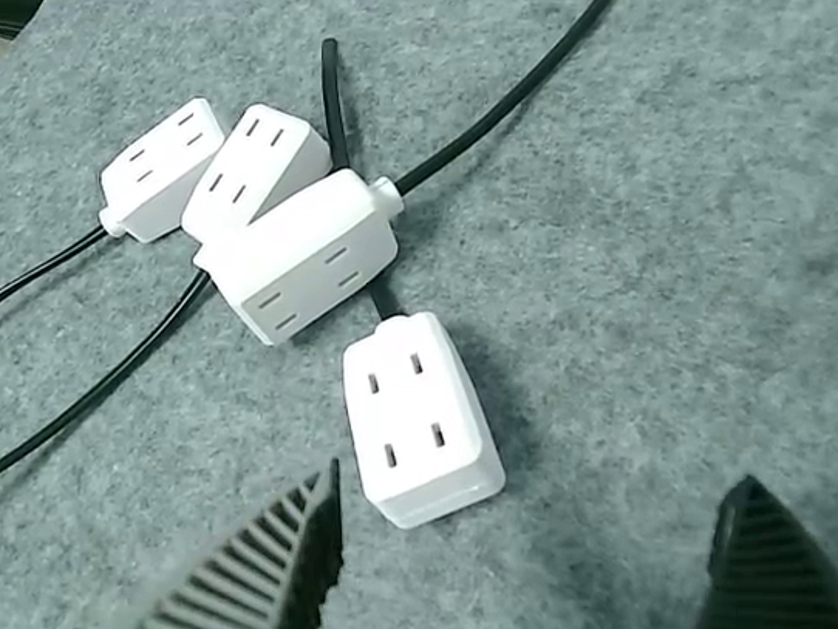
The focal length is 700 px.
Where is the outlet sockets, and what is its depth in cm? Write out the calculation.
Location: (419, 416)
Edges: (378, 324), (446, 513)
Span in pixels = √((446 - 378)² + (513 - 324)²) = 201 px
Real span ≈ 4.8 cm
Distance = focal length × real span / span in pixels = 700 × 4.8 / 201 = 16.7 cm
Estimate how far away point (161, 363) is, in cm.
21.7
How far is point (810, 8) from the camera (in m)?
0.183
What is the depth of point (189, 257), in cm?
23.1
